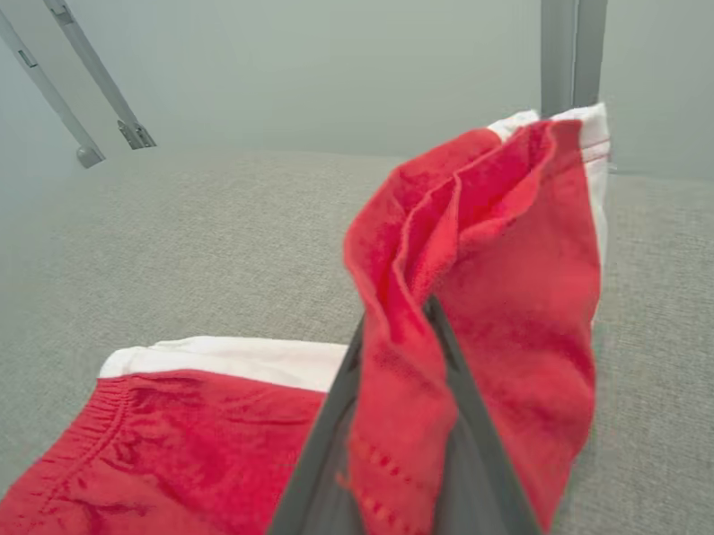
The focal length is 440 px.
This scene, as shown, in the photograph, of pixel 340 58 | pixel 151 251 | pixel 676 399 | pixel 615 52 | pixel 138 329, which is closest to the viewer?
pixel 676 399

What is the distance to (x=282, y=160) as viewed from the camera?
0.468 m

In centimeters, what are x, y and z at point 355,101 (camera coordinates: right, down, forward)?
(-0.2, -27.4, 73.9)

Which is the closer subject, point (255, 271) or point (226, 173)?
point (255, 271)

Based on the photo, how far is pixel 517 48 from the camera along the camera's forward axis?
1.800 ft

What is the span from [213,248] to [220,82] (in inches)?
25.26

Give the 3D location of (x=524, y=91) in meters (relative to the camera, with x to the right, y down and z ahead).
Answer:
(0.225, -0.237, 0.581)

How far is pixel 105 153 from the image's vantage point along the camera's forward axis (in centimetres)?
112.8

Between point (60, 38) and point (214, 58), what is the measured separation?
17.12 inches

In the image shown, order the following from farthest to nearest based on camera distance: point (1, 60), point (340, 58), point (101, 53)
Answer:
point (101, 53) > point (1, 60) > point (340, 58)

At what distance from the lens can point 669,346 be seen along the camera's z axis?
197 millimetres

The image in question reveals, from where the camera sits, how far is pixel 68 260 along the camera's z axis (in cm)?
40.9

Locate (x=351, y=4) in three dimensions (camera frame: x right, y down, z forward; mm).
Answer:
(-7, -371, 624)

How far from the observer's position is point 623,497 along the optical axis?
0.159 meters

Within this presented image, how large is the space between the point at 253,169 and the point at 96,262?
0.168 m

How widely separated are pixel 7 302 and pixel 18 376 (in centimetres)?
11.0

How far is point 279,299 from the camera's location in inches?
11.44

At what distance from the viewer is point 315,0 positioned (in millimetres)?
651

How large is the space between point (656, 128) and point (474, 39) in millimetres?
258

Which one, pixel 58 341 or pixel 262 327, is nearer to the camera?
pixel 262 327

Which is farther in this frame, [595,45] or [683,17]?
[595,45]

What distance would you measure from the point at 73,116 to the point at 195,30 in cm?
43.5

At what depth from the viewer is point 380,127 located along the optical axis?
750 mm
